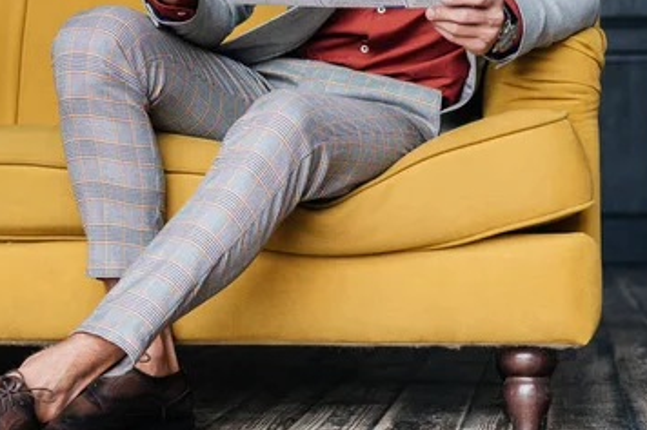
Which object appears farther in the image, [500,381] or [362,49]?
[500,381]

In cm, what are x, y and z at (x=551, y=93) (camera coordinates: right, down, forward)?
(32, -17, 180)

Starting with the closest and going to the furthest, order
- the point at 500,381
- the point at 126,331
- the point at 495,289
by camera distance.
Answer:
the point at 126,331 < the point at 495,289 < the point at 500,381

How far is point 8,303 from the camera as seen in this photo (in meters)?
1.75

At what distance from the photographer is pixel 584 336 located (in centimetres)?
163

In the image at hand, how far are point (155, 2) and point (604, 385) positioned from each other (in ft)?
3.30

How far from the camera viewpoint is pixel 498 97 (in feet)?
6.08

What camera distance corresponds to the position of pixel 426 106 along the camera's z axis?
1.77 m

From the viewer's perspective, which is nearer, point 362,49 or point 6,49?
point 362,49

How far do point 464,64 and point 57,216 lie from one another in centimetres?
62

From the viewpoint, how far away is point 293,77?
1.80 meters

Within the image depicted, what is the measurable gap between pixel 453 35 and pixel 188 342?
0.55 meters

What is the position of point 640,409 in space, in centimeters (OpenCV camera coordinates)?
(45, 28, 186)

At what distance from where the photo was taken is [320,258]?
1.68 metres

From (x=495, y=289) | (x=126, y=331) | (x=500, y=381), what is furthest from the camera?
(x=500, y=381)

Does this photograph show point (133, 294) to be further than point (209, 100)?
No

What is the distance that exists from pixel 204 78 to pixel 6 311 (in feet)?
1.42

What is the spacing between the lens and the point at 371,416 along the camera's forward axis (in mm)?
1797

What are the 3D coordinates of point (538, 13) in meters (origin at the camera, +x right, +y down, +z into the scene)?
(0.28, -0.26, 1.67)

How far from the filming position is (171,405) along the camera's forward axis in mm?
1539

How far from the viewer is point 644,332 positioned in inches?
116

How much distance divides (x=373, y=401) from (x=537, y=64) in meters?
0.56

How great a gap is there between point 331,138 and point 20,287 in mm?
523
